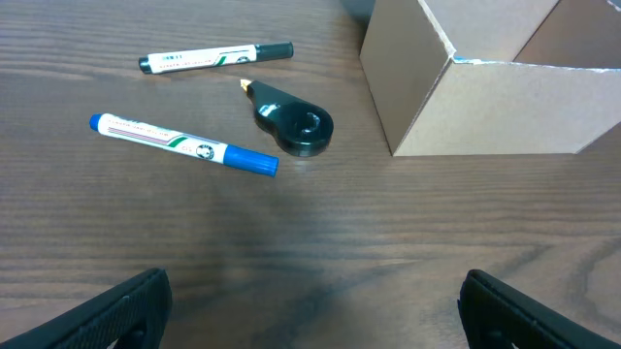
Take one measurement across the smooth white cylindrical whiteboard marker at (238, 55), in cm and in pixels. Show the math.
Real size ≈ 14.0 cm
Edge pixels: (139, 65), (293, 50)
Apparent size = √((293 − 139)² + (65 − 50)²) = 155 px
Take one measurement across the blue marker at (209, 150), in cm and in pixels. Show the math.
Real size ≈ 14.0 cm
Edge pixels: (90, 120), (277, 168)
Apparent size = √((277 − 90)² + (168 − 120)²) = 193 px
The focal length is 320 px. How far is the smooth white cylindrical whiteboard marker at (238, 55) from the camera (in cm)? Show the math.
Distance = focal length × real size / apparent size = 320 × 14.0 / 155 = 28.9 cm
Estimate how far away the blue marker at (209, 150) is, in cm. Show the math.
Distance = focal length × real size / apparent size = 320 × 14.0 / 193 = 23.2 cm
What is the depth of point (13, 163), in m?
0.214
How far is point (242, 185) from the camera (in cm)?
23.1
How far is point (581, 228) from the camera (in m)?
0.254
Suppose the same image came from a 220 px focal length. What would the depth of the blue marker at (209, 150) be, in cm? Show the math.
Distance = focal length × real size / apparent size = 220 × 14.0 / 193 = 16.0 cm
